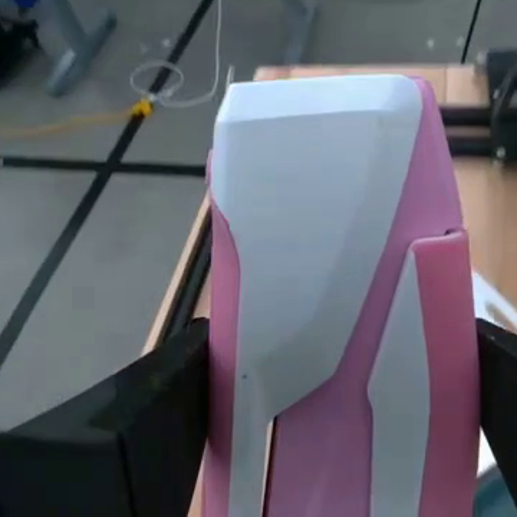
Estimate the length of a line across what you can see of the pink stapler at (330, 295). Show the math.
True size ≈ 4.9 cm
Opposite edges: (211, 295), (471, 295)
Apparent size = 471 − 211 = 260 px
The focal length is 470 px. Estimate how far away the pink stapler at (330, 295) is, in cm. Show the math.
Depth = focal length × true size ÷ apparent size = 470 × 4.9 ÷ 260 = 8.9 cm
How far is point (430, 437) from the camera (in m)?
0.088
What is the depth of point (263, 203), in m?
0.082
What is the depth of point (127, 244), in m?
1.708
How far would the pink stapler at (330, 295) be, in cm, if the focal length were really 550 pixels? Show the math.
Depth = focal length × true size ÷ apparent size = 550 × 4.9 ÷ 260 = 10.4 cm
